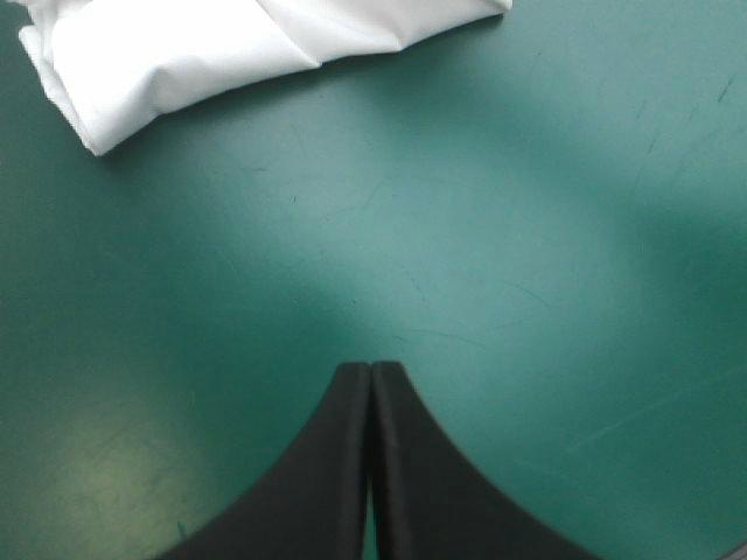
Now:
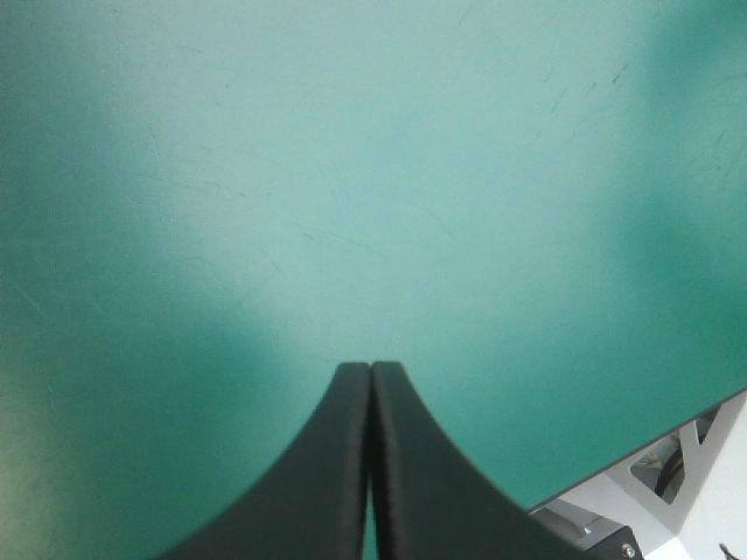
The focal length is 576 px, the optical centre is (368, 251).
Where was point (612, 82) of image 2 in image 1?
[717, 100]
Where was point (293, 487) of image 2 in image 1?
on the gripper
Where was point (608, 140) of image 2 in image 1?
[720, 169]
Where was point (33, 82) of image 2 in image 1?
[118, 229]
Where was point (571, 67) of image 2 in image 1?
[666, 93]
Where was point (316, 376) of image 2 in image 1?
hidden
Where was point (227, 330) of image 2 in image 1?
hidden
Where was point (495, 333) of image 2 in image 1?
[612, 406]
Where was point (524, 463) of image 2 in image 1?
[661, 540]
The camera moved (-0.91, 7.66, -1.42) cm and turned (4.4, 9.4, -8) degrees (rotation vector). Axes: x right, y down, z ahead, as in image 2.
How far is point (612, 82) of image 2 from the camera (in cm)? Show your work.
Same point in image 1: (717, 100)
Lens distortion: small
With the camera's turn undone = (717, 100) rotated by (-4.4, -9.4, 8) degrees = (608, 195)
Disparity in y = 195 - 82 = 113 px
Pixels from centre = 195 - 251 = -56 px
Depth = (focal length * move down - pixels from centre * move ahead) / disparity = (576 * 7.66 - (-56) * (-1.42)) / 113 = (4412.16 - 79.52) / 113 = 4332.64 / 113 = 38.3 cm
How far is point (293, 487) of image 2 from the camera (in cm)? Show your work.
Same point in image 1: it moves with the camera, so can't triangulate
Depth by eye ~ 7.3 cm
